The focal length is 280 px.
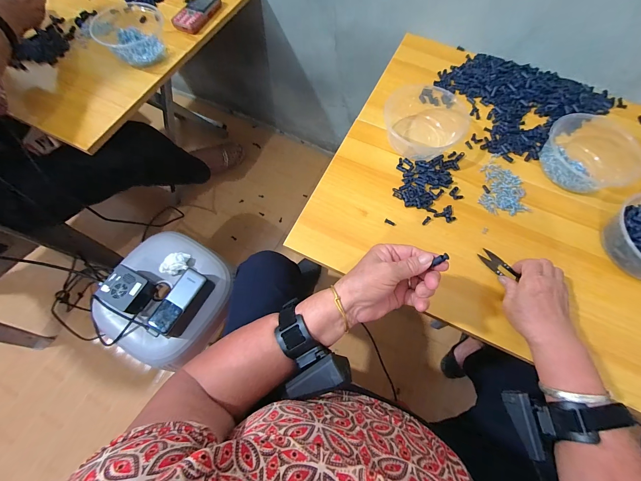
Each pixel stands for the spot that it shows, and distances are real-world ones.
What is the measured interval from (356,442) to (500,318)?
0.273 meters

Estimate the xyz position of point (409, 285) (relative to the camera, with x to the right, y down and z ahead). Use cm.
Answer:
(10.0, 5.1, 31.1)

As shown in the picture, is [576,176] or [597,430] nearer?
[597,430]

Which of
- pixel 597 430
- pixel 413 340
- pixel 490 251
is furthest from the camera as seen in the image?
pixel 413 340

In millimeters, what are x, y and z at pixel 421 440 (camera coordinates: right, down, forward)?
(108, 211, 292)

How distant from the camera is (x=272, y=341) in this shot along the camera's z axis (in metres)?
0.290

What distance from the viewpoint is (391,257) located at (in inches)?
11.86

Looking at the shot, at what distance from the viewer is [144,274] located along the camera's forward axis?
0.606 meters

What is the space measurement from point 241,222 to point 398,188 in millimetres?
633

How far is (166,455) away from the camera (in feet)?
0.621

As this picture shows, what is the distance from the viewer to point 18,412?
2.255 ft

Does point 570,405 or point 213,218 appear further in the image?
point 213,218

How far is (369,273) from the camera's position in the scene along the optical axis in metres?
0.282

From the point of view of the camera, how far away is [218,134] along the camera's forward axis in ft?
3.581

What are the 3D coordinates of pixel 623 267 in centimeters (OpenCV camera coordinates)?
(44.4, 3.9, 40.4)

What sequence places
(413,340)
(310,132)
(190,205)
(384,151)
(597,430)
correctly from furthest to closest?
(310,132) → (190,205) → (413,340) → (384,151) → (597,430)

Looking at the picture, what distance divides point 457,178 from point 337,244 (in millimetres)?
241

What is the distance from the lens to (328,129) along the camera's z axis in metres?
0.988

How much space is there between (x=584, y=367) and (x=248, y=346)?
35.9 cm

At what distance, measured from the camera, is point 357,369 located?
0.787 m

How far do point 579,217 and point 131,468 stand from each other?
0.628 meters

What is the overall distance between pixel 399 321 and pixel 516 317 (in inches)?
19.30

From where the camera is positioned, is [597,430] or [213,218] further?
[213,218]
